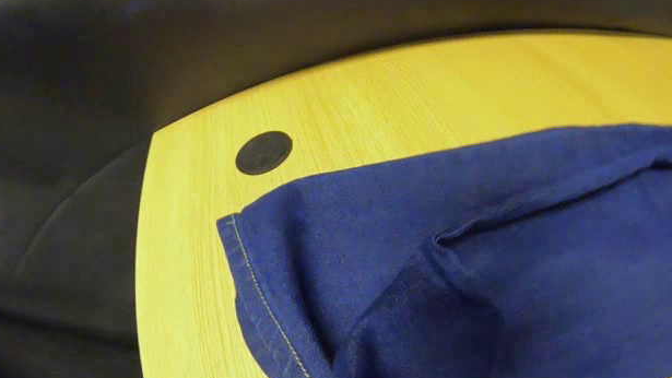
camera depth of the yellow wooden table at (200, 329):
21.2 centimeters.
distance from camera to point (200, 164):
32.4 centimeters.
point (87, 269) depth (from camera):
42.7 centimeters.
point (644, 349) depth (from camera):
12.2 centimeters.
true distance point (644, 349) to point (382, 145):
25.2 centimeters.
